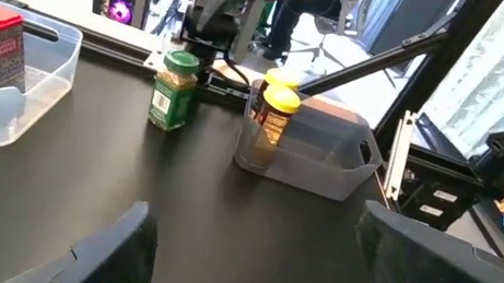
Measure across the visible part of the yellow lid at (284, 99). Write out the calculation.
True span ≈ 4.9 cm
Edge pixels: (266, 90), (299, 107)
Span in the image = √((299 - 266)² + (107 - 90)²) = 37 px
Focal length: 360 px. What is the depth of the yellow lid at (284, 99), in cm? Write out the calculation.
Depth = focal length × true span / span in the image = 360 × 4.9 / 37 = 47.7 cm
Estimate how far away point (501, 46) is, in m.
2.423
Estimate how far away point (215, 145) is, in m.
0.529
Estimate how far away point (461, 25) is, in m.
0.512
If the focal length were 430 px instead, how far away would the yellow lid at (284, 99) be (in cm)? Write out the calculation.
Depth = focal length × true span / span in the image = 430 × 4.9 / 37 = 56.9 cm
